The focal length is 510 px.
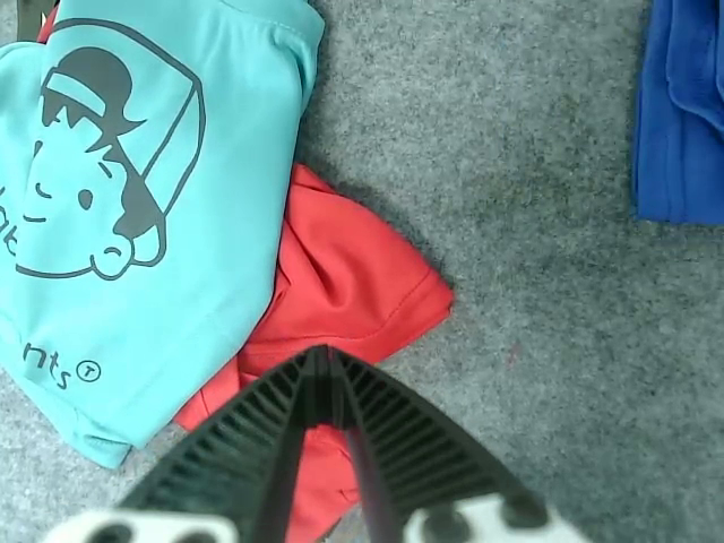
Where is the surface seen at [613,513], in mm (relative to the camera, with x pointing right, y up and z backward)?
(124, -117, -250)

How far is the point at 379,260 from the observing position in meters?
0.242

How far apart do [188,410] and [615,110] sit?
10.22 inches

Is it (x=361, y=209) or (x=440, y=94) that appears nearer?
(x=361, y=209)

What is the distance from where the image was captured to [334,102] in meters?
0.275

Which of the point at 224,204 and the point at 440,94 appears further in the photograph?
the point at 440,94

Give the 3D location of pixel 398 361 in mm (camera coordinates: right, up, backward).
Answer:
(20, -46, -265)

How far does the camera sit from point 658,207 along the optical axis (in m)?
0.232

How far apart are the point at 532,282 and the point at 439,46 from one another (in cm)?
13.3

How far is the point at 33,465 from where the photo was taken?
28.5 centimetres

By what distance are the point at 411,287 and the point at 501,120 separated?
101 millimetres

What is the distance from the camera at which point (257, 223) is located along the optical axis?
23.1 cm

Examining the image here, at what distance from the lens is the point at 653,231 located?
0.255m

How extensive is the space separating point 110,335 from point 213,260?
65 millimetres

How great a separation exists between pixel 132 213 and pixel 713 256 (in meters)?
0.282

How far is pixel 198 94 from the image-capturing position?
25.0cm

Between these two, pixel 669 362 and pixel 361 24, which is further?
pixel 361 24

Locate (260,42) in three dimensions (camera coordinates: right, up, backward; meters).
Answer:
(-0.049, 0.113, -0.251)

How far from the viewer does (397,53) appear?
0.273 metres

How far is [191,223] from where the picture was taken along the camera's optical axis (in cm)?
23.5

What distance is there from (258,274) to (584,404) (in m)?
0.172
